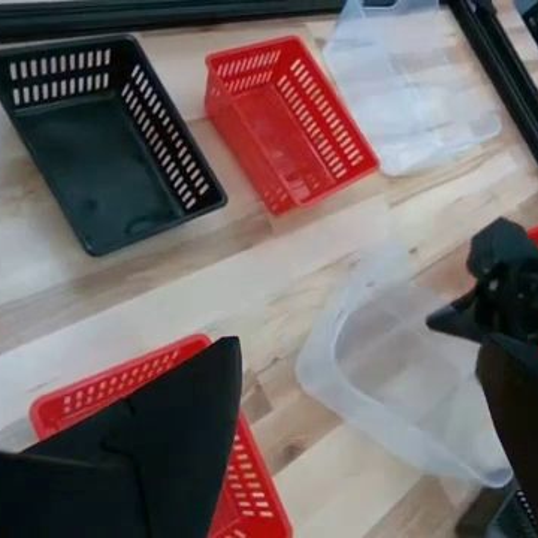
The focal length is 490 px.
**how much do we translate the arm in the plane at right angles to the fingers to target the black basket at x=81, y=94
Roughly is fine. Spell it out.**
Twenty centimetres to the left, six centimetres up.

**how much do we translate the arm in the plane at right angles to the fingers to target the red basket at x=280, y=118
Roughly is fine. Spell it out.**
Five centimetres to the left, four centimetres up.

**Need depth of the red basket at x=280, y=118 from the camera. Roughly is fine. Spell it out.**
Fifty centimetres.

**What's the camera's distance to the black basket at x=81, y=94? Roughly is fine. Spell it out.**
Thirty-nine centimetres.

